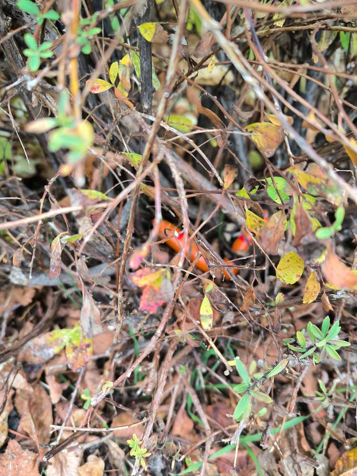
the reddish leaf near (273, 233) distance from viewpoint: 14 inches
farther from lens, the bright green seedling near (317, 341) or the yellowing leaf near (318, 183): the bright green seedling
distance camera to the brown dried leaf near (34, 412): 19 inches
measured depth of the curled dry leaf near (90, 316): 13 inches
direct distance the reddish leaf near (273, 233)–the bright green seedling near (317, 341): 4 inches
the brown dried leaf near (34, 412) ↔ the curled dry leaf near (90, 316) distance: 7 inches
